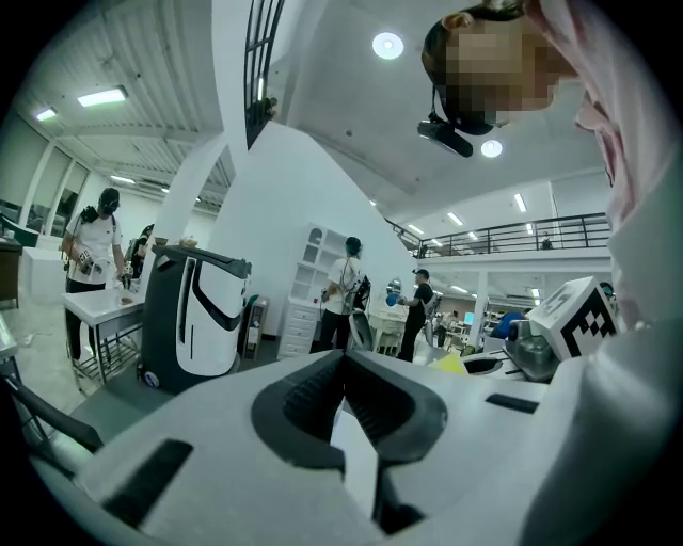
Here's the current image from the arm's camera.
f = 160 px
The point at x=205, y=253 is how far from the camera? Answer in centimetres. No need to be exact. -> 86
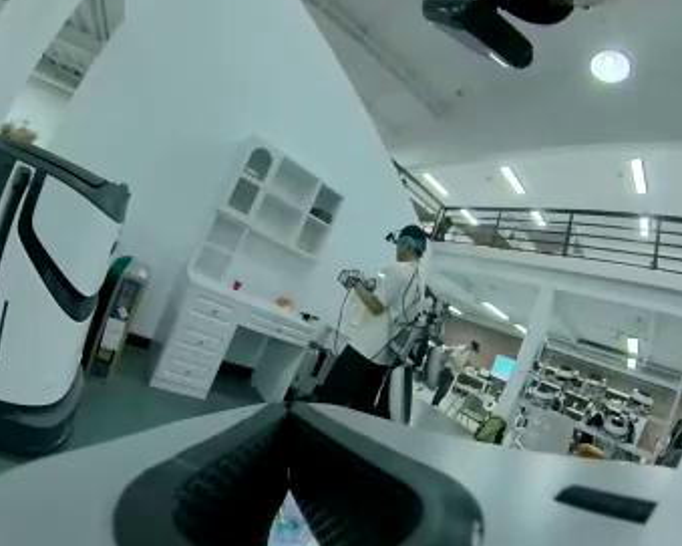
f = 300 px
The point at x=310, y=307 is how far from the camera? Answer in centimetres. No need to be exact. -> 280
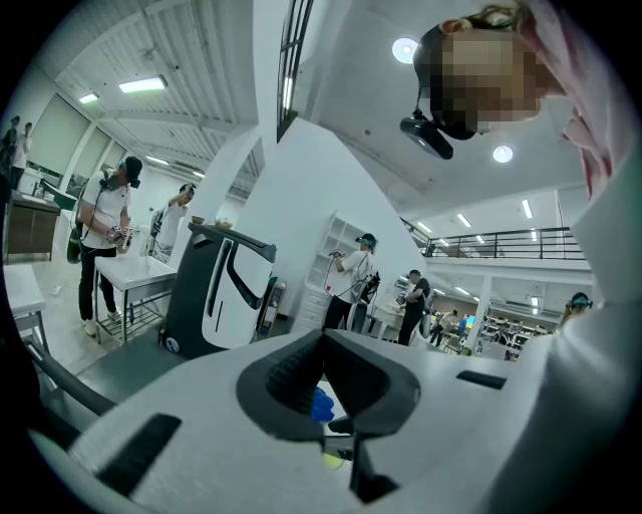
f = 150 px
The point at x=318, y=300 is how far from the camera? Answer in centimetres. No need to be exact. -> 187
